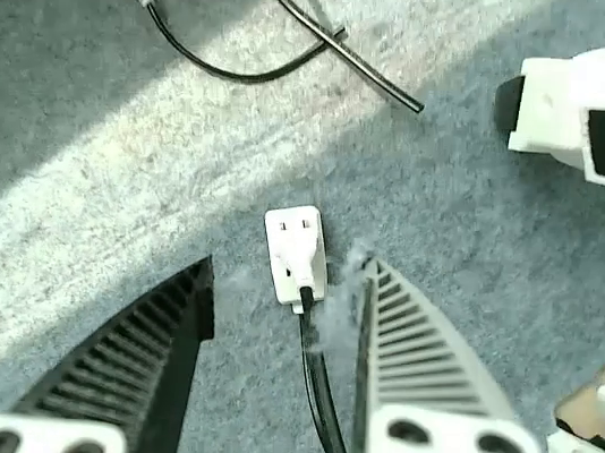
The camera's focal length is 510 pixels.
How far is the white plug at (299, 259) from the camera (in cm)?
28.3
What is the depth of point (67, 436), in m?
0.074
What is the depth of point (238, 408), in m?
0.290
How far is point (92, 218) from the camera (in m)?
0.291
